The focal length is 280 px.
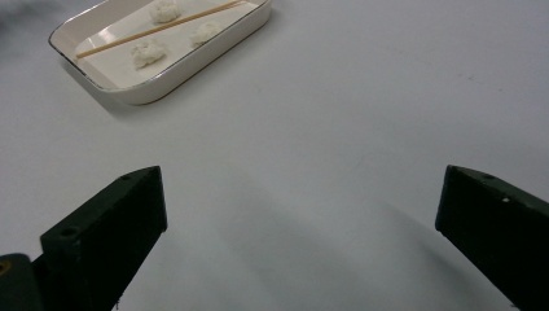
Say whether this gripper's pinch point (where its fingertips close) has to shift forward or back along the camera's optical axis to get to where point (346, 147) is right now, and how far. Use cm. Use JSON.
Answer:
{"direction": "forward", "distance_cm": 2.5}

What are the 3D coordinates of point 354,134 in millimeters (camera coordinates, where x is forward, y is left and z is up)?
(141, -40, 11)

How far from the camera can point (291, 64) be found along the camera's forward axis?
7.26 inches

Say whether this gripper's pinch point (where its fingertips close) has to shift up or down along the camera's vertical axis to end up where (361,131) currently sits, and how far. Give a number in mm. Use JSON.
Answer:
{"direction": "up", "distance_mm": 18}

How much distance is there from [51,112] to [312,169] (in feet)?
0.628

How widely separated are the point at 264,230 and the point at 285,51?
0.129m

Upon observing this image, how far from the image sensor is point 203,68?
7.78 inches

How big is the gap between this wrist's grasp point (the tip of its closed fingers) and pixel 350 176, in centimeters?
3.0

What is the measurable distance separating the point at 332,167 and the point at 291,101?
0.051 metres

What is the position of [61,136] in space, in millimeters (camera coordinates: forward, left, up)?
(179, 136, 12)

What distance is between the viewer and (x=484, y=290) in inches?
3.65

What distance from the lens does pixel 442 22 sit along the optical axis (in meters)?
0.185

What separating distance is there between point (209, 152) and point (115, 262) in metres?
0.090

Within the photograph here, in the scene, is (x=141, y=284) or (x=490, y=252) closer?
(x=490, y=252)

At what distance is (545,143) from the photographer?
121 millimetres

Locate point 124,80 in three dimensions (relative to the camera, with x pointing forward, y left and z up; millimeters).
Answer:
(201, 107, 53)

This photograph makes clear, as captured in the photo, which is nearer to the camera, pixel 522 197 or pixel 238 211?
pixel 522 197

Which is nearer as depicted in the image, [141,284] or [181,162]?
[141,284]

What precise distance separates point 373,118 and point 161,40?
0.590 ft

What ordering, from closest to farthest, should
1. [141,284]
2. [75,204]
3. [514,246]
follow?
[514,246]
[141,284]
[75,204]

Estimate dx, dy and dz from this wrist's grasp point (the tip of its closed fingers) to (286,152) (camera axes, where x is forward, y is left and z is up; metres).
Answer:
(0.029, 0.002, 0.008)

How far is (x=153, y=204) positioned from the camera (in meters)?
0.083

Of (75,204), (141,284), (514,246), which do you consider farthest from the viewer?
(75,204)

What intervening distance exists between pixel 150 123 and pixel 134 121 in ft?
0.044

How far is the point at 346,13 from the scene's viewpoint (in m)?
0.211

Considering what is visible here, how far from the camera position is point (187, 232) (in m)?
0.124

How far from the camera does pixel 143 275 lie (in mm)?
115
